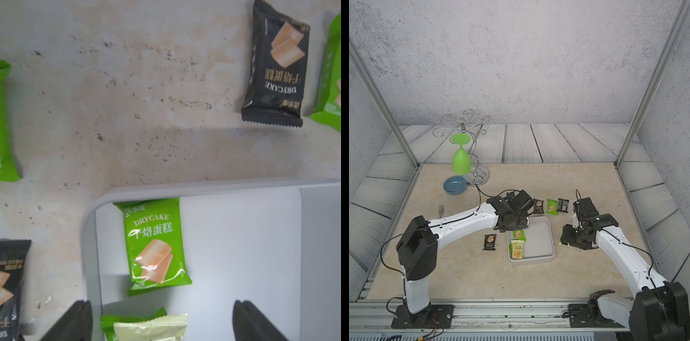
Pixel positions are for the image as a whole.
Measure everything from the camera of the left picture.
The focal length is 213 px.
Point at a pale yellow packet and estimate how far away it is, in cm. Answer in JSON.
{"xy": [149, 340], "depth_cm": 14.7}
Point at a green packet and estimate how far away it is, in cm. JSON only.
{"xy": [154, 245], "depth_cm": 15.0}
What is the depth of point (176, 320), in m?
0.151
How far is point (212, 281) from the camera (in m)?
0.183
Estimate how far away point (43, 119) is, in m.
0.160
